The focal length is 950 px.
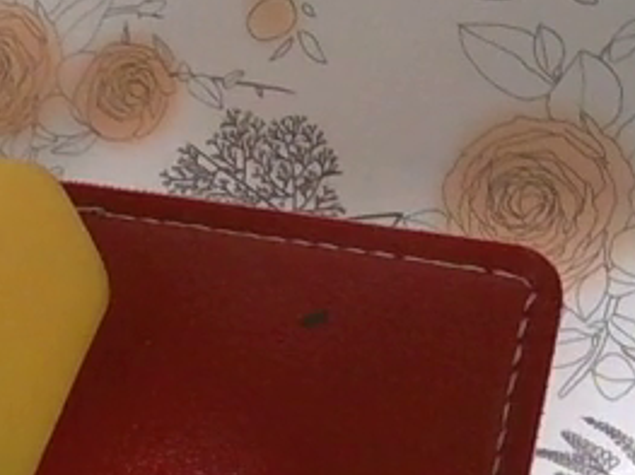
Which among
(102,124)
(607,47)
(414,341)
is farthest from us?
(102,124)

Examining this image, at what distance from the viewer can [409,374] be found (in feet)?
0.32

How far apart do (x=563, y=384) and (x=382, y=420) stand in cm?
12.8

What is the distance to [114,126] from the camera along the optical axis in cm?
24.7

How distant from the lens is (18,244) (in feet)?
0.26

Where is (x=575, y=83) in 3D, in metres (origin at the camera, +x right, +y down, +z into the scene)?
(0.056, -0.034, 0.223)

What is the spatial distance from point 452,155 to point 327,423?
0.14 meters

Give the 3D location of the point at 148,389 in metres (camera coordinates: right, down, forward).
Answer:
(-0.018, 0.017, 0.101)

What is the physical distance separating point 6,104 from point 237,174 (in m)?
0.07

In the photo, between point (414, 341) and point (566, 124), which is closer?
point (414, 341)

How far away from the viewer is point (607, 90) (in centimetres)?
22.1

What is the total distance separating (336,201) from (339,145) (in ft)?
0.04

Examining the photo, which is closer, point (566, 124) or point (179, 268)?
point (179, 268)

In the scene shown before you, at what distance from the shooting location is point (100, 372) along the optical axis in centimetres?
10.2

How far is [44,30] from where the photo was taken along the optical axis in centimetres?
25.5

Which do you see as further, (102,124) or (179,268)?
(102,124)

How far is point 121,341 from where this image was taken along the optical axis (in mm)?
102

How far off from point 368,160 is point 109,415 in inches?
5.52

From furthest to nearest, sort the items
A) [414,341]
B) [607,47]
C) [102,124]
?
[102,124] > [607,47] > [414,341]

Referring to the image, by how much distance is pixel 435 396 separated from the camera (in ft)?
0.32

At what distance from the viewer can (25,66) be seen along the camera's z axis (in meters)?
0.26

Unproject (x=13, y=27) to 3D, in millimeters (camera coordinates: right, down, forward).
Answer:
(-85, -59, 258)
